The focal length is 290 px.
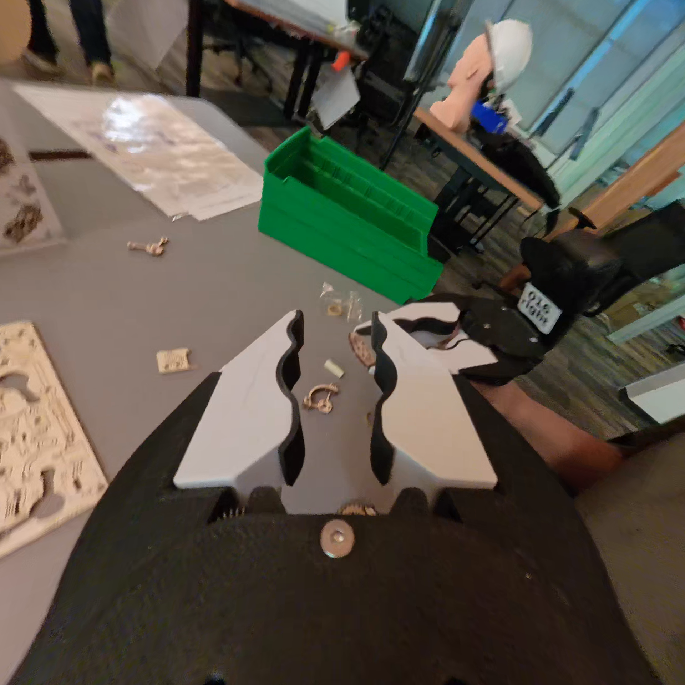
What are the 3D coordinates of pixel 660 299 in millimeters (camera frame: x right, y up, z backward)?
(3461, 463, -3124)

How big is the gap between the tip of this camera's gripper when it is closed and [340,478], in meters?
0.196

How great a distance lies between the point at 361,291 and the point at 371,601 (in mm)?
444

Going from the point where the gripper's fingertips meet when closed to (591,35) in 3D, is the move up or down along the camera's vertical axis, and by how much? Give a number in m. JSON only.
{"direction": "up", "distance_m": 4.669}

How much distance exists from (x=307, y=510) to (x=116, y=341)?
0.231m

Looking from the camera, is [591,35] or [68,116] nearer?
[68,116]

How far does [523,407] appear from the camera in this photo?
0.283 meters

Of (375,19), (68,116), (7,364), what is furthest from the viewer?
(375,19)

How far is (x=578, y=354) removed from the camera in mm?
2536

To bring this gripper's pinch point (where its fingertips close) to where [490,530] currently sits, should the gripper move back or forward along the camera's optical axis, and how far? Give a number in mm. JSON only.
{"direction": "back", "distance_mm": 98}

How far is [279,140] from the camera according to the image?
2378mm

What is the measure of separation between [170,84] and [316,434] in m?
2.921

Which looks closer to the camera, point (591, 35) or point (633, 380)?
point (633, 380)

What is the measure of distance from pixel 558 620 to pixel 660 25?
7.407m

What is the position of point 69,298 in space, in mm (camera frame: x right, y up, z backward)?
(-254, 41, -267)

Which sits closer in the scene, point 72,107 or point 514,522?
point 514,522

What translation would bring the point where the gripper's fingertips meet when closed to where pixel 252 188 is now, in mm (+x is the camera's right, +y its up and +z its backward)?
(-157, 255, -348)

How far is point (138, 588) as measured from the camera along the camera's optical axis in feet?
0.145

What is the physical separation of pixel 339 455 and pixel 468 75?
1.644 metres

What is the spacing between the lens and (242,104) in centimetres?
244.9

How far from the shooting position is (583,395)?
213.5 centimetres

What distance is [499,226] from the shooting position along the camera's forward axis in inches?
147.81

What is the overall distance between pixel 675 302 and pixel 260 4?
4.092 meters

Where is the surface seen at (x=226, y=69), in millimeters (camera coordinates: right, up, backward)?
(-1114, 2611, -2747)

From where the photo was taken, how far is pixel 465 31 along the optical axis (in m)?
4.905

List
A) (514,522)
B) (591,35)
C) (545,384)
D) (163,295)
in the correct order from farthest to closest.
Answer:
(591,35) → (545,384) → (163,295) → (514,522)

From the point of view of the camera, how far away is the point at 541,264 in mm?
229
